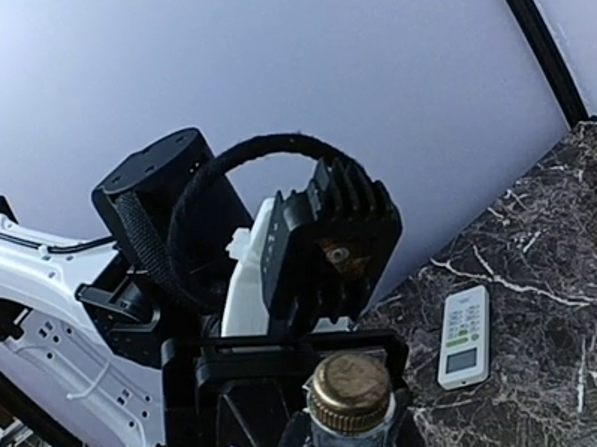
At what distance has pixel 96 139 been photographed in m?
0.64

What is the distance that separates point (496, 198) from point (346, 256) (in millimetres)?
699

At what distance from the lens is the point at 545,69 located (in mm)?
757

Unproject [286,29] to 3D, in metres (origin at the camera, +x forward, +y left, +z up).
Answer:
(0.653, 0.019, 0.259)

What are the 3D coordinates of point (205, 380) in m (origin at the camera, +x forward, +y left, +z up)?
(0.176, 0.033, -0.056)

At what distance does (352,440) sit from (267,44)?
638mm

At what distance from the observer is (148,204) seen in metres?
0.23

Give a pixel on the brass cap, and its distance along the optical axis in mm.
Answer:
[352, 389], 78 mm

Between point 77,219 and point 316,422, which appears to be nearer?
point 316,422

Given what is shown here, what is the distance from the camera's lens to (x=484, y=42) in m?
0.72

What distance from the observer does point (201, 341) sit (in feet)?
0.63

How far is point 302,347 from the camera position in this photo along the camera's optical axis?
19.3cm

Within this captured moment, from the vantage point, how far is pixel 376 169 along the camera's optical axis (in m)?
0.74

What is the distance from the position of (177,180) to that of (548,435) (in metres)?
0.39

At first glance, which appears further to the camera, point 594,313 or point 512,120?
point 512,120

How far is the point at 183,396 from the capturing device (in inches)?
7.32

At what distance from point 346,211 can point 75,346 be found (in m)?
0.43

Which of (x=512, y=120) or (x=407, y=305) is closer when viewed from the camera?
(x=407, y=305)
